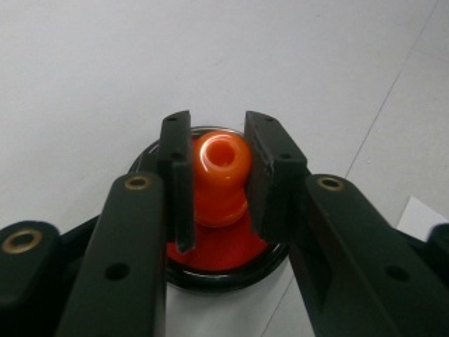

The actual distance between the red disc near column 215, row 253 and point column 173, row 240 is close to 3 centimetres.
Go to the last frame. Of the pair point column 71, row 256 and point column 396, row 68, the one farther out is point column 396, row 68.
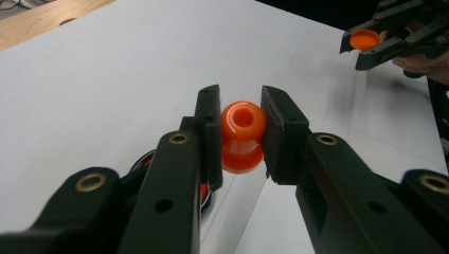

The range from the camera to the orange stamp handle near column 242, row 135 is 9 centimetres.
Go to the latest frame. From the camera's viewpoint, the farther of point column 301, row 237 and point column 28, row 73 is point column 28, row 73.
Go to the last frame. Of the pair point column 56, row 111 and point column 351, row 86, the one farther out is point column 351, row 86.
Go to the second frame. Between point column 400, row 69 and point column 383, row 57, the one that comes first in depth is point column 383, row 57.
